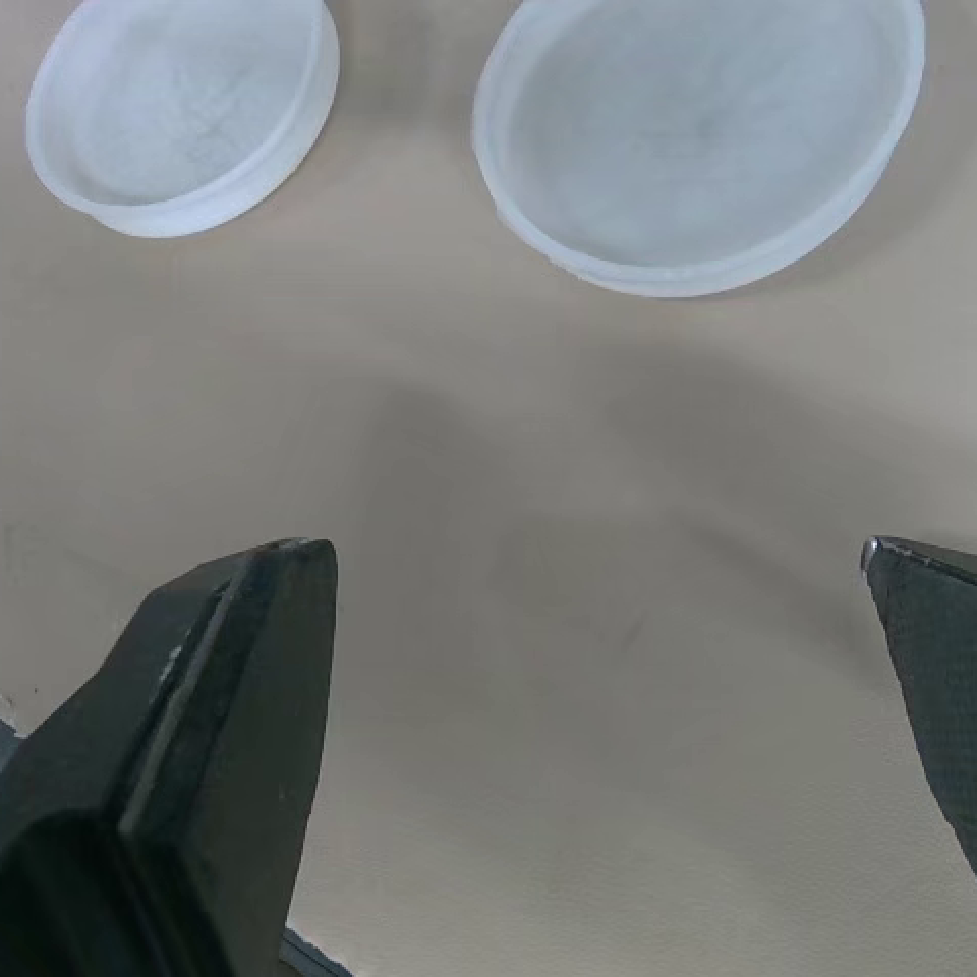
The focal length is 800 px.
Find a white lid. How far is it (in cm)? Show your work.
Position in the image: (674, 147)
Opposite edges: (475, 148), (894, 148)
Apparent size = 894 - 475 = 419 px
Real size: about 6.6 cm
Distance from the camera = focal length * real size / apparent size = 800 * 6.6 / 419 = 12.6 cm
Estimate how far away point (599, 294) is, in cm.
12.5
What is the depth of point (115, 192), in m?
0.16
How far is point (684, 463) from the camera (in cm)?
11.5
